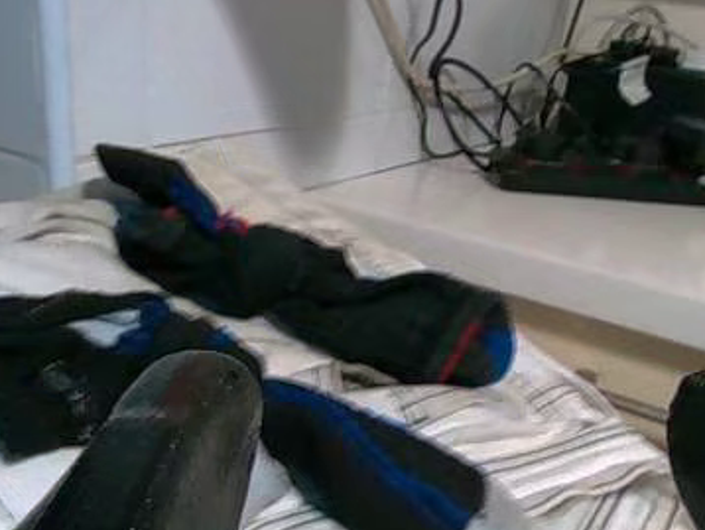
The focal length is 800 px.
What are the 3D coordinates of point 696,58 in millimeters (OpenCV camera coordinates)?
(390, -234, 890)

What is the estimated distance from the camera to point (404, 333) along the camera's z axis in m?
0.343

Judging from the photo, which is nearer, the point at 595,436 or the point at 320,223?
the point at 595,436

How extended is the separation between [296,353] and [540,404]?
115 mm

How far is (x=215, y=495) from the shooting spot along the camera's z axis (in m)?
0.084

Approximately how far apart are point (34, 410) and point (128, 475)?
0.191 metres

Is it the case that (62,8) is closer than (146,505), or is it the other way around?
(146,505)

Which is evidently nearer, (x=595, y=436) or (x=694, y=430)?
(x=694, y=430)

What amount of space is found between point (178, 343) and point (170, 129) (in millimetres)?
305

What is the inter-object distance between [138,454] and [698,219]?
2.386 feet

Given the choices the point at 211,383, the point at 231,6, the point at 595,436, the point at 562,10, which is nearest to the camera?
the point at 211,383

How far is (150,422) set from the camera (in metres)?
0.077

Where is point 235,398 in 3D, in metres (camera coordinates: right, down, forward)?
(-0.013, 0.016, 0.092)

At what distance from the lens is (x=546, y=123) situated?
2.972 feet

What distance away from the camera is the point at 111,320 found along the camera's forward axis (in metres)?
0.265

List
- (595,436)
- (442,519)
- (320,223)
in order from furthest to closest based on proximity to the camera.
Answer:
(320,223)
(595,436)
(442,519)

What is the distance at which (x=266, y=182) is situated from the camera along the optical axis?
0.469 m

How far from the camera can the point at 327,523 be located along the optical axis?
9.69 inches

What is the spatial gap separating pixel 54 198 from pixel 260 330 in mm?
125

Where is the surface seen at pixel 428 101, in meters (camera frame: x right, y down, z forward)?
(0.078, -0.164, 0.812)

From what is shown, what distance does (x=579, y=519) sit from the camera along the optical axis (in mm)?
306

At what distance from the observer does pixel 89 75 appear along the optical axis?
473 millimetres

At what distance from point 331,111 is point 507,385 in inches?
15.67
